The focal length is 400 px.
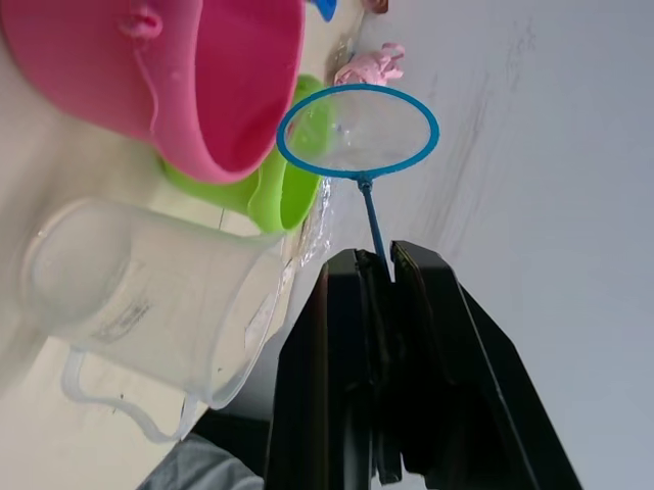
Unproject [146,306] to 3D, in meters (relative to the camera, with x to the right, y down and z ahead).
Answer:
(-0.093, 0.034, 0.206)

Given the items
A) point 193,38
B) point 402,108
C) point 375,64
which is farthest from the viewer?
point 375,64

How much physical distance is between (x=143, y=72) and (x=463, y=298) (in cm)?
13.4

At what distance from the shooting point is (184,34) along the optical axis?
5.11 inches

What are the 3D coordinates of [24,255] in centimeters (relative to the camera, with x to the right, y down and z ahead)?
(-16.3, 0.7, 21.3)

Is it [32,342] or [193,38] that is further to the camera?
[32,342]

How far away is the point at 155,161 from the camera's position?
28.5 centimetres

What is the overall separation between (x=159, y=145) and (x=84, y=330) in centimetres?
12.2

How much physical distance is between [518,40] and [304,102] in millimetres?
639

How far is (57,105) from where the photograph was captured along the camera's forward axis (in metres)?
0.190

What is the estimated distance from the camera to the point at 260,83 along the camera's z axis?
0.235 m

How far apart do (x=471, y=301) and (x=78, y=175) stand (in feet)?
0.775

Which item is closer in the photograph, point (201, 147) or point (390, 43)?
point (201, 147)

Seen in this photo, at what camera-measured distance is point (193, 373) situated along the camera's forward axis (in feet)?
0.659

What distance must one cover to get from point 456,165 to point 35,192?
0.648 meters

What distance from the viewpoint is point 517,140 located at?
0.686 metres

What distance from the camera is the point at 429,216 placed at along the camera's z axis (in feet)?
2.438

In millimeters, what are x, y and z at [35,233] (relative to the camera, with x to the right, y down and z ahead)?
(-158, -5, 215)

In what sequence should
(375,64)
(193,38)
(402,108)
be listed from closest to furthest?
(193,38) → (402,108) → (375,64)

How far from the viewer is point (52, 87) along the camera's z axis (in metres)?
0.174

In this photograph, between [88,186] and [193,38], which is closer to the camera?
[193,38]

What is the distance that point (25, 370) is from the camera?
0.237 metres

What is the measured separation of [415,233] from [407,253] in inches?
27.20
